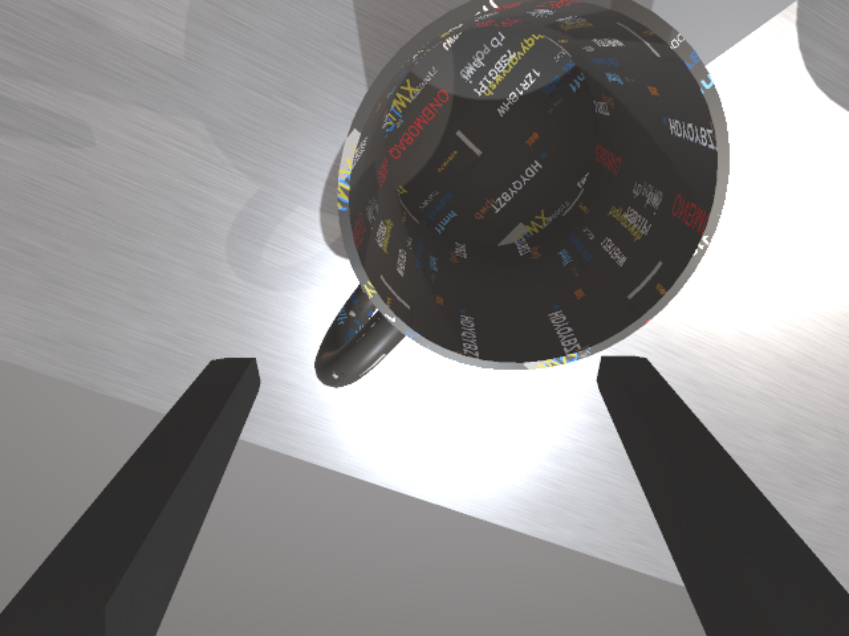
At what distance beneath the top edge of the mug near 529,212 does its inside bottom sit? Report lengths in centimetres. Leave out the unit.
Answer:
7.3
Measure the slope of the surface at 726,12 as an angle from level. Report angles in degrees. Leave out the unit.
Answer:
0
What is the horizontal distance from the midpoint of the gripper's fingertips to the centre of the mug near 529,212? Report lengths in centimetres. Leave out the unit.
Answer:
2.9
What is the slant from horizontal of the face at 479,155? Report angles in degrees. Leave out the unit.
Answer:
0
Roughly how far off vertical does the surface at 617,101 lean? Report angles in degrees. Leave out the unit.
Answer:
2
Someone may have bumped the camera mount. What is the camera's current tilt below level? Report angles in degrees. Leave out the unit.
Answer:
61
